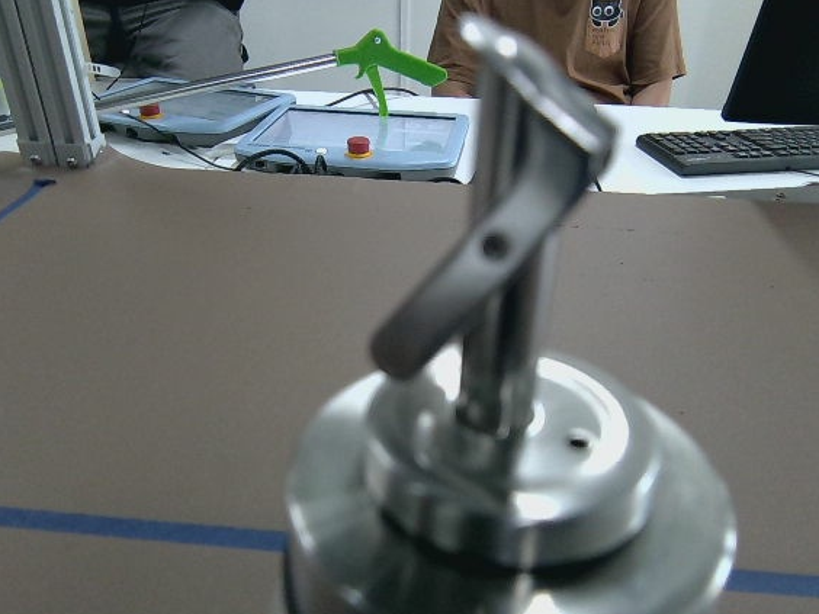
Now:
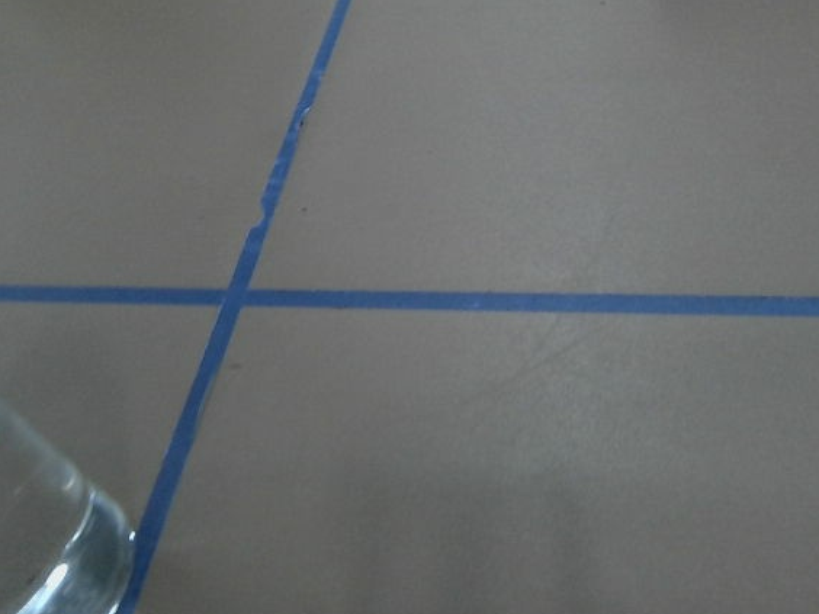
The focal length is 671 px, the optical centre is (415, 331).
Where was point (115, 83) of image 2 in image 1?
[298, 308]
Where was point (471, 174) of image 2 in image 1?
[736, 438]
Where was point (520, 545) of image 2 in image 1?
out of view
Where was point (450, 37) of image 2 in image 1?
[639, 300]
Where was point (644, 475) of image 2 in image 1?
out of view
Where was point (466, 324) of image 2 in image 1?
out of view
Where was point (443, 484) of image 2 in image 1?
out of view
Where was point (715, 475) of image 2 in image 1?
out of view
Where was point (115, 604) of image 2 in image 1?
out of view
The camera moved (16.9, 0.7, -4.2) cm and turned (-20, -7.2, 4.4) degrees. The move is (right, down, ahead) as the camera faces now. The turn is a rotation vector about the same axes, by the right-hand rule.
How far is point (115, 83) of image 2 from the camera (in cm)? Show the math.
Same point in image 1: (298, 308)
Lens distortion: small
Without the rotation = (298, 308) rotated by (20, 7.2, -4.4) degrees = (368, 69)
Parallax in x = 368 − 115 = 253 px
Pixels from centre = 368 − 415 = -47 px
Depth = (focal length × move right − pixels from centre × move ahead) ÷ parallax = (671 × 16.9 − (-47) × (-4.2)) ÷ 253 = (11339.9 − 197.4) ÷ 253 = 11142.5 ÷ 253 = 44.0 cm
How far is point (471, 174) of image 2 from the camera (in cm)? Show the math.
Same point in image 1: (736, 438)
Lens distortion: small
Without the rotation = (736, 438) rotated by (20, 7.2, -4.4) degrees = (851, 169)
Parallax in x = 851 − 471 = 380 px
Pixels from centre = 851 − 415 = 436 px
Depth = (focal length × move right − pixels from centre × move ahead) ÷ parallax = (671 × 16.9 − 436 × (-4.2)) ÷ 380 = (11339.9 − (-1831.2)) ÷ 380 = 13171.1 ÷ 380 = 34.7 cm
